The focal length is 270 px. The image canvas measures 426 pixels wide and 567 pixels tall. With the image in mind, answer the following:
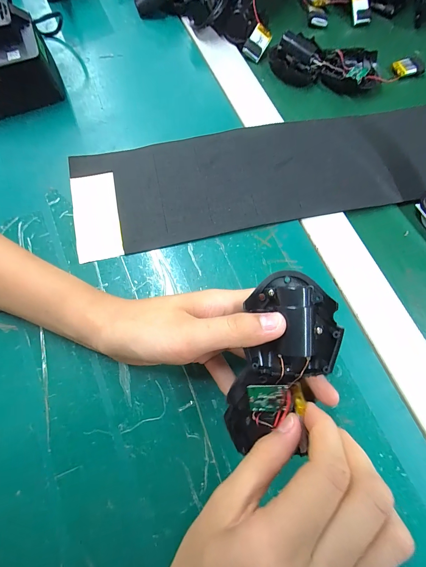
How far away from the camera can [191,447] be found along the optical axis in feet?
0.641

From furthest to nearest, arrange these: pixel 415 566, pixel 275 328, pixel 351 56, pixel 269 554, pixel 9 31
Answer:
pixel 351 56 > pixel 9 31 > pixel 415 566 > pixel 275 328 > pixel 269 554

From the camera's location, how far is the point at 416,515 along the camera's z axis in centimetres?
18.0

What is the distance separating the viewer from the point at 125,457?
194mm

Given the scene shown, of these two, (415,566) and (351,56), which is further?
(351,56)

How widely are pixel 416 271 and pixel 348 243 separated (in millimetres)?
66

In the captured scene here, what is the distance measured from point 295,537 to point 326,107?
1.181 feet

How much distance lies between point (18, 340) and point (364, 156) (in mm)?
347

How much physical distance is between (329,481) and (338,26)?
0.461m

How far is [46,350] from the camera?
216mm

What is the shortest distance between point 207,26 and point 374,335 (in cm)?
36.8

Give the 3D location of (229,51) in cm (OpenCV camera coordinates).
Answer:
(1.9, -27.1, 32.0)

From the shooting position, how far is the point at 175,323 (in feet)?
0.496

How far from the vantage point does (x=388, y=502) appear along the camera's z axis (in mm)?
111

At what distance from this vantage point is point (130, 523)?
0.598ft

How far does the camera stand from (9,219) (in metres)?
0.249

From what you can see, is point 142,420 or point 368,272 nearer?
point 142,420

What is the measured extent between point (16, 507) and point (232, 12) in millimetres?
490

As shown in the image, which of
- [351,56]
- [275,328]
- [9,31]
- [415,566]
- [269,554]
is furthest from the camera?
[351,56]

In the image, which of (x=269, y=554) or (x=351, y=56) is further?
(x=351, y=56)

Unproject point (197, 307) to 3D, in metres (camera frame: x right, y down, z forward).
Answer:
(-0.009, 0.014, 0.161)

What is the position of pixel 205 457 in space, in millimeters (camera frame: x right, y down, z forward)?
(-6, 123, 193)

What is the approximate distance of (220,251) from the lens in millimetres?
238
